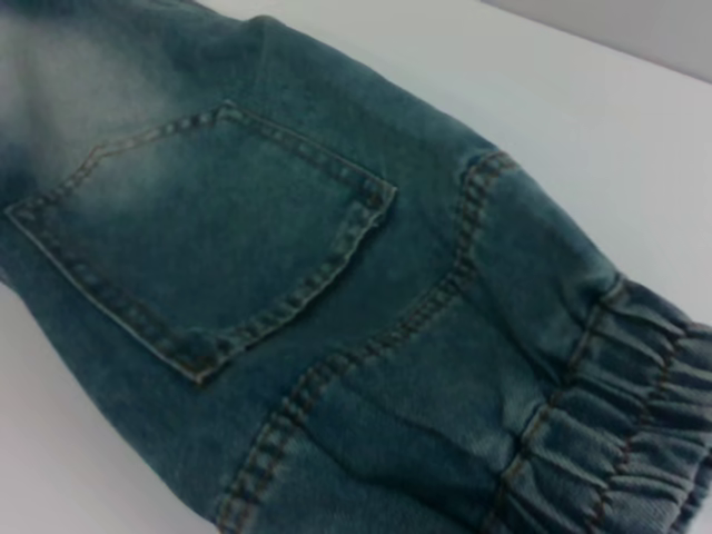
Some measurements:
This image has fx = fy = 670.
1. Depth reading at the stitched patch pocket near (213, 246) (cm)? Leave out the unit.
28.6
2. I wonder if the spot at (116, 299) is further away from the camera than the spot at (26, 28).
No
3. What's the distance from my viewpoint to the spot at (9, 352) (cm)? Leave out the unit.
27.7
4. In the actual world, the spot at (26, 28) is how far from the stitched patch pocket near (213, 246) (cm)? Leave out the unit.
17.5
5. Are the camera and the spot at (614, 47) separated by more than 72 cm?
No
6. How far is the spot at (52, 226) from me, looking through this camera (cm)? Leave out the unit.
29.9
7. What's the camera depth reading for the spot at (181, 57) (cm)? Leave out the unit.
33.5
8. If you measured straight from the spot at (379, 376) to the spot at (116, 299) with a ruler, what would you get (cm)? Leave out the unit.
11.4
